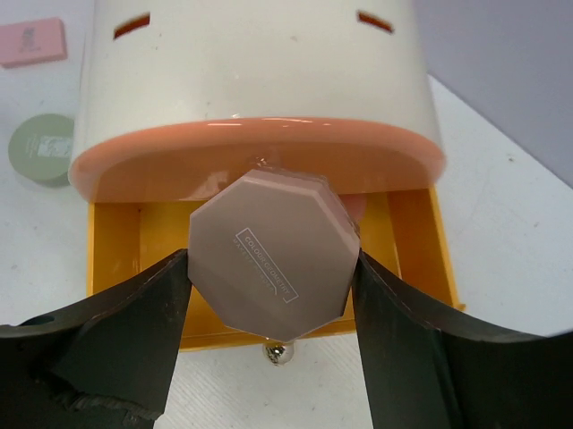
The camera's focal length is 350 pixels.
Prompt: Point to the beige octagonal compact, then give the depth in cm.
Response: column 269, row 246, 13.0 cm

